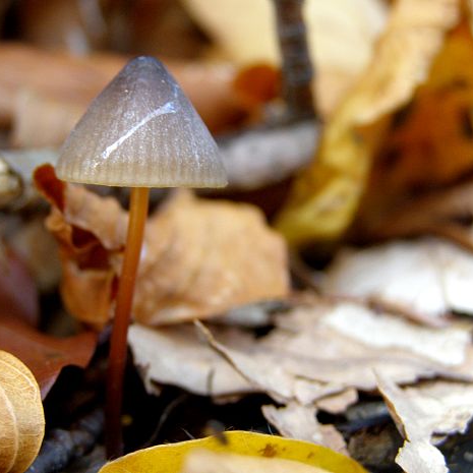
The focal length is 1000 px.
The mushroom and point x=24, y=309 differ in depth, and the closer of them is the mushroom.
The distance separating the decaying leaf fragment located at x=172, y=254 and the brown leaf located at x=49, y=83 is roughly 61mm.
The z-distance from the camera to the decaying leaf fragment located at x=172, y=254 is 149mm.
